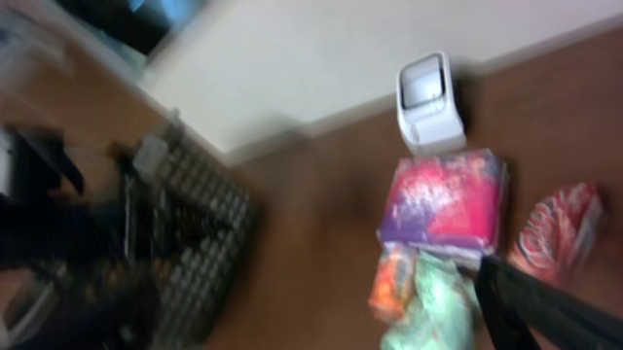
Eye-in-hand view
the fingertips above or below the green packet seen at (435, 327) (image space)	above
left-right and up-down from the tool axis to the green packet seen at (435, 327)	right: 123 mm; down: 193 mm
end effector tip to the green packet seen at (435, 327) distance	272 mm
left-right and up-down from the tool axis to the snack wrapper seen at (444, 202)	right: 149 mm; down: 103 mm
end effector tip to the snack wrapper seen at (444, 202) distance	296 mm
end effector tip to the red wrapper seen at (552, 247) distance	295 mm
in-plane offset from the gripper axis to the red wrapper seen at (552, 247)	right: 221 mm; down: 108 mm
